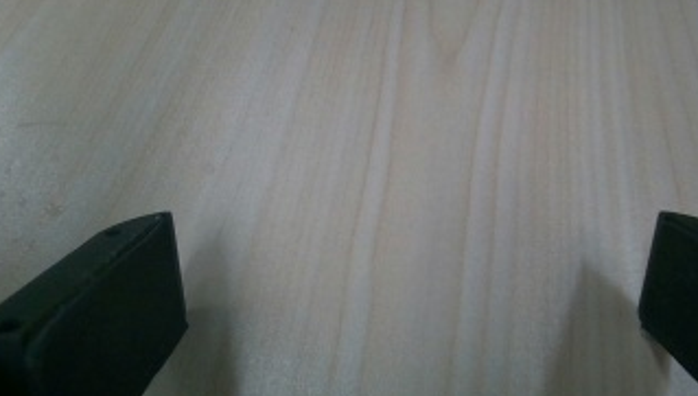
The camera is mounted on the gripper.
The estimated depth of point column 412, row 42 from the camera is 5.2 in.
From where the picture was taken, point column 445, row 213 is about 4.3 in away.
Of point column 515, row 322 and point column 664, row 90, the one farther from the camera is point column 664, row 90.
By my estimate, point column 519, row 125 is 4.7 in from the camera.
Comparing point column 473, row 20 with point column 226, row 272, the object at greater depth is point column 473, row 20.
